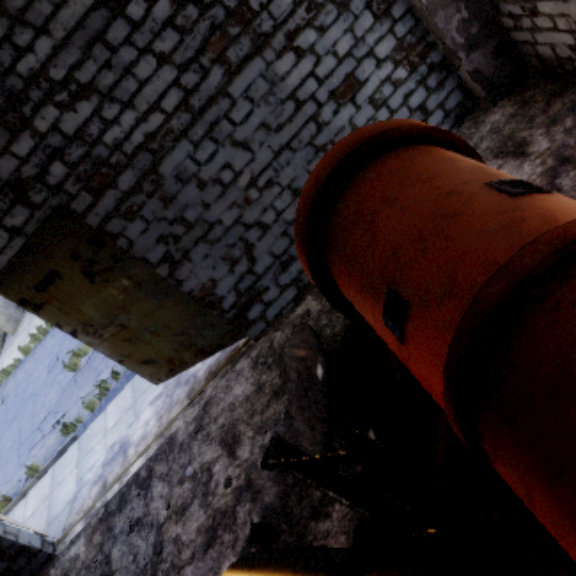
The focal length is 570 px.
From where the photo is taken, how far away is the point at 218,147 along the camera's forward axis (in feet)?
27.5

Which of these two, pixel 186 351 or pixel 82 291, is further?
pixel 186 351

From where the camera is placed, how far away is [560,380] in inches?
122

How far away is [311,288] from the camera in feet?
31.9

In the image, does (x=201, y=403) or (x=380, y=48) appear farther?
(x=201, y=403)

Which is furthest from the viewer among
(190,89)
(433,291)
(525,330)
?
(190,89)

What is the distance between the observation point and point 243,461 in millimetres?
8242

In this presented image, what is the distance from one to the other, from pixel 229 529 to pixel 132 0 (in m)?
7.00

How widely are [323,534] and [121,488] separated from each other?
17.3 ft

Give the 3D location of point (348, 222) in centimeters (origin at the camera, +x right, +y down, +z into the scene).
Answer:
(63, -67, 581)

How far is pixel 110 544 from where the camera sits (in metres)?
9.61

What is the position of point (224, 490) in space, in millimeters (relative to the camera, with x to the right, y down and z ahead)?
(-907, 2917, 8195)

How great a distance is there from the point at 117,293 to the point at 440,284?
22.4ft

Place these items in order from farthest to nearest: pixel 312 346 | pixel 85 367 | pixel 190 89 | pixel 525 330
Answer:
pixel 85 367 > pixel 190 89 > pixel 312 346 > pixel 525 330

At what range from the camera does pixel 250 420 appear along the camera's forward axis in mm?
8737

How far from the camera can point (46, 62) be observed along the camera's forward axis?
7.35 m

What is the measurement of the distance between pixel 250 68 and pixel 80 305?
5.04 metres

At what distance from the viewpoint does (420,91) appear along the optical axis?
8.88 meters

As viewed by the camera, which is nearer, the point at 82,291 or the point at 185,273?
the point at 185,273

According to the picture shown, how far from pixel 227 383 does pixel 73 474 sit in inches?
224

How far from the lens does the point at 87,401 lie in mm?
15117

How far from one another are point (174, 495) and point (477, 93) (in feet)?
26.2

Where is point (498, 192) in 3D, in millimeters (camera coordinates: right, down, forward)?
(1726, -779, 4563)
